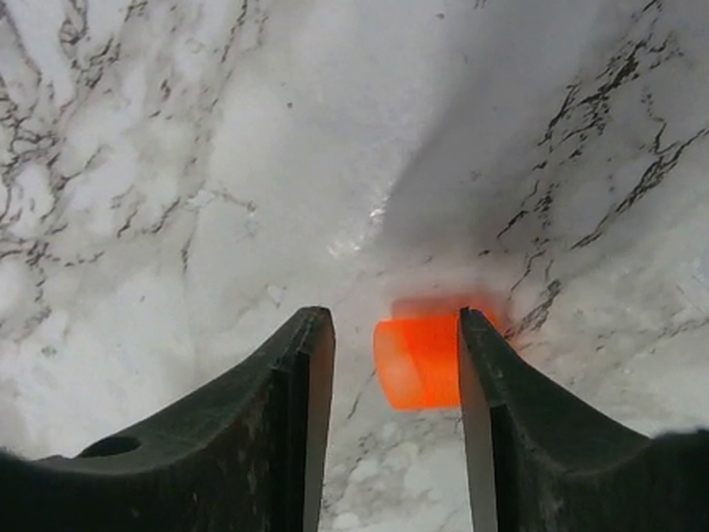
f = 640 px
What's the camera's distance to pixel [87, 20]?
about 16.7 cm
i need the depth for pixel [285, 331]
about 13.1 cm
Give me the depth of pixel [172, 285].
about 20.4 cm
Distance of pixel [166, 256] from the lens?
about 19.8 cm
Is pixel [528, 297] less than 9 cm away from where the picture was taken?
no
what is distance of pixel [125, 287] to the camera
about 21.2 cm
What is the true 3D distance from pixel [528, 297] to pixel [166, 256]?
about 10.8 cm
